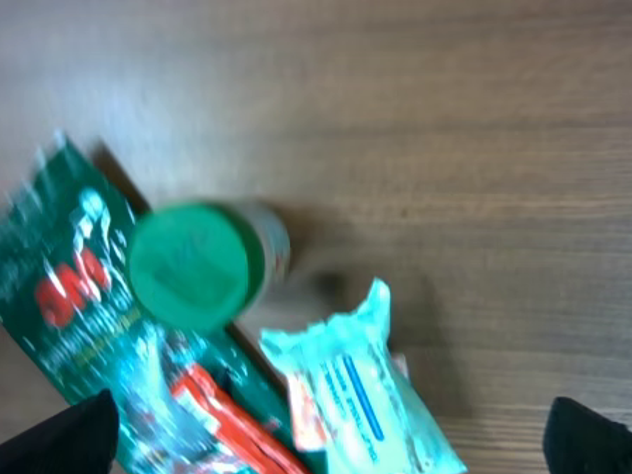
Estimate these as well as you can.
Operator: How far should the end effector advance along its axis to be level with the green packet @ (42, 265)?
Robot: 20.6cm.
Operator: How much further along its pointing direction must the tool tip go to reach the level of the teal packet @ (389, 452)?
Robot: 10.3cm.
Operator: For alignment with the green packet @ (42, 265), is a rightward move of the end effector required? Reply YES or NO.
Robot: NO.
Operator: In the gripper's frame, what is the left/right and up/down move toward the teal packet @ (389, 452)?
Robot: 3.0cm to the right, 12.4cm down.
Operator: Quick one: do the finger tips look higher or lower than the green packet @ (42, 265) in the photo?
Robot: Lower.
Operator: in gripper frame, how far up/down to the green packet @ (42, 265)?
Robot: 6.6cm down.
